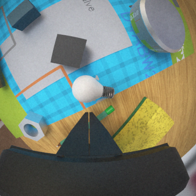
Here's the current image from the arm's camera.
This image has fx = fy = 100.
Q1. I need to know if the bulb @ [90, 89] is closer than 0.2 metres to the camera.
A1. Yes

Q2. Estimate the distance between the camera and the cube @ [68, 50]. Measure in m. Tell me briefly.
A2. Around 0.079 metres.

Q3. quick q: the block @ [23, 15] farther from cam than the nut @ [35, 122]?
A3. No

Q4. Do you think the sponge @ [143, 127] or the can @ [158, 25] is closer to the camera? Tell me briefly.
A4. the can

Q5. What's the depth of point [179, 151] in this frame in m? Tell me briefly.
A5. Close to 0.289 metres.

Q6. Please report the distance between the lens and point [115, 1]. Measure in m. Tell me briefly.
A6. About 0.086 metres from the camera.

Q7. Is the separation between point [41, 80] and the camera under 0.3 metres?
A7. Yes

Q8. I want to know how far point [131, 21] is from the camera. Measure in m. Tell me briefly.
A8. Approximately 0.095 metres.

